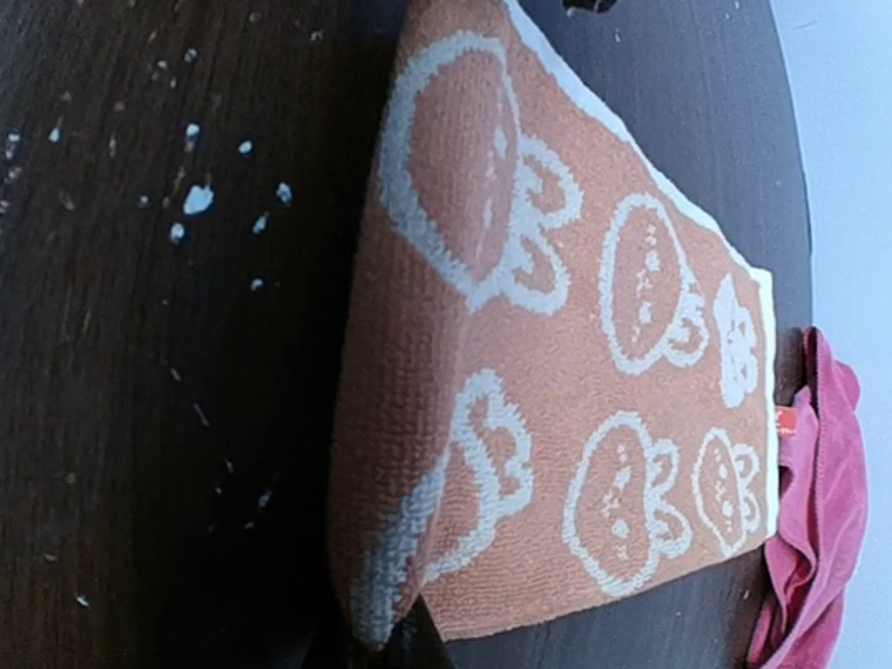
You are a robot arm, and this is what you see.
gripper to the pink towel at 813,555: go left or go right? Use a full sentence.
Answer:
The side of the gripper that the pink towel is on is the right.
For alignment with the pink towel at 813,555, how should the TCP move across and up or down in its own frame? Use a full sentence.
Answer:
The alignment correction needed for the pink towel at 813,555 in the end effector's frame is 11.7 inches to the right and 6.9 inches down.
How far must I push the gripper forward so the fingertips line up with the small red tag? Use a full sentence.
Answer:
The forward offset of the small red tag from the gripper's fingertips along the gripper's pointing direction is 5.4 inches.
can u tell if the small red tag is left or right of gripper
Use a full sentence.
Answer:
Relative to the end effector, the small red tag falls on the right.
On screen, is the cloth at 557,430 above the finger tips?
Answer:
Yes.
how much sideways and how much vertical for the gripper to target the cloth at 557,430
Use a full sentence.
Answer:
For a straight-on approach to the cloth at 557,430, shift the end effector 1.6 inches to the right and 0.5 inches up.
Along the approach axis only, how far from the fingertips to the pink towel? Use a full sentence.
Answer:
For the fingertips to be even with the pink towel, the arm must advance 4.8 inches.
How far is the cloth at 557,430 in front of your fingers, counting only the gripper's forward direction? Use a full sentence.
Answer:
For the fingertips to be even with the cloth at 557,430, the arm must advance 1.4 inches.
